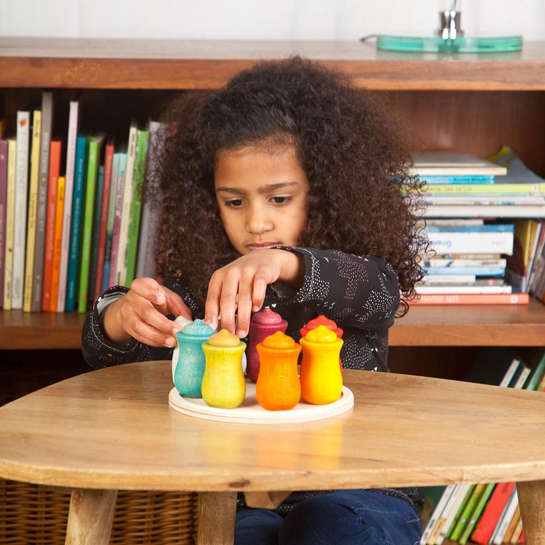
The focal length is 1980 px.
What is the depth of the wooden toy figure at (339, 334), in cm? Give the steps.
Edges: (299, 330), (342, 369)
Physical size: about 7.8 cm
Size in the image = sqrt((342 - 299)^2 + (369 - 330)^2) = 58 px
Depth = focal length * physical size / size in the image = 1980 * 7.8 / 58 = 266.3 cm
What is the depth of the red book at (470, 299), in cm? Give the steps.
Edges: (413, 301), (529, 301)
Physical size: about 19.8 cm
Size in the image = 529 - 413 = 116 px
Depth = focal length * physical size / size in the image = 1980 * 19.8 / 116 = 338.0 cm
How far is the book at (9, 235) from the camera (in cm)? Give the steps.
Edges: (12, 138), (6, 309)
Physical size: about 28.4 cm
Size in the image = sqrt((12 - 6)^2 + (309 - 138)^2) = 171 px
Depth = focal length * physical size / size in the image = 1980 * 28.4 / 171 = 328.8 cm
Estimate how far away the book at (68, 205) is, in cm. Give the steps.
Edges: (74, 100), (59, 312)
Physical size: about 35.2 cm
Size in the image = sqrt((74 - 59)^2 + (312 - 100)^2) = 213 px
Depth = focal length * physical size / size in the image = 1980 * 35.2 / 213 = 327.2 cm
